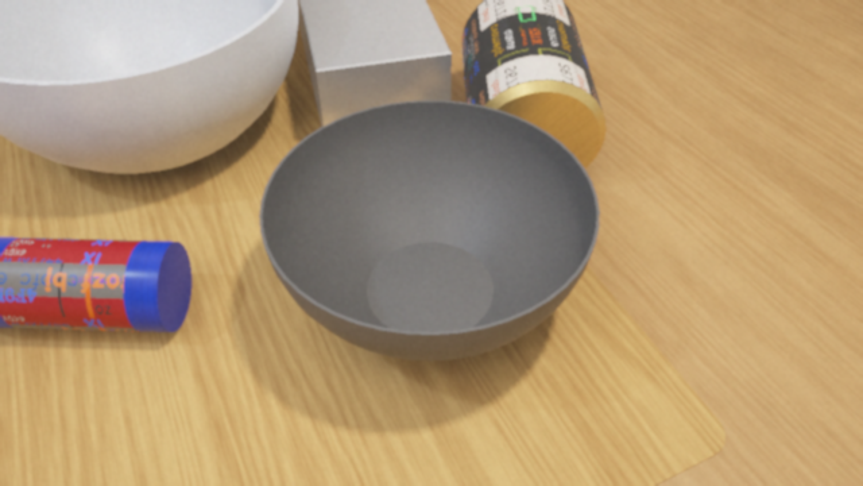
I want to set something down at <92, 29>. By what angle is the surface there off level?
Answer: ~57 deg
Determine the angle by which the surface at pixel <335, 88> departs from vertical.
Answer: ~0 deg
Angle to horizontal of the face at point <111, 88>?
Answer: ~89 deg
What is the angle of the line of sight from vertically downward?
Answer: ~44 deg
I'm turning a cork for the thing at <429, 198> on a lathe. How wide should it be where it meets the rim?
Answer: ~6 inches
